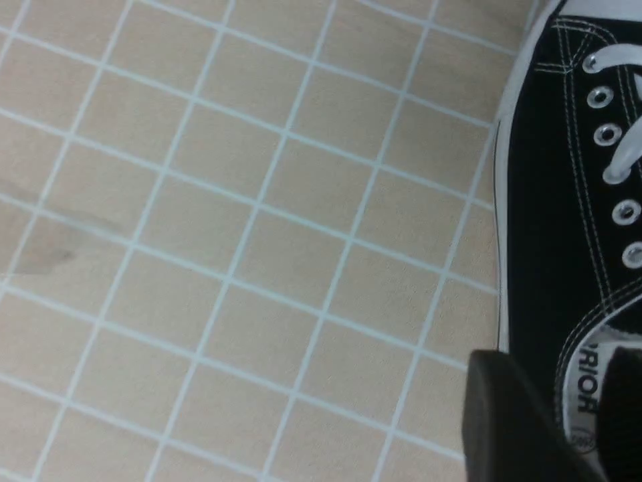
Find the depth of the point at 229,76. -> The depth is 12.4 in.
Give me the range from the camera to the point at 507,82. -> It's 12.5 in away.
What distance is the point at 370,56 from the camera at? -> 12.5 in, roughly.
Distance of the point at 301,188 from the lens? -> Its depth is about 12.0 in.
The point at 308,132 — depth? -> Somewhere near 12.2 in.
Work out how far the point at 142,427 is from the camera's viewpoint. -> Approximately 11.2 in.
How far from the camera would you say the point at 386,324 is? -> It's 11.6 in away.
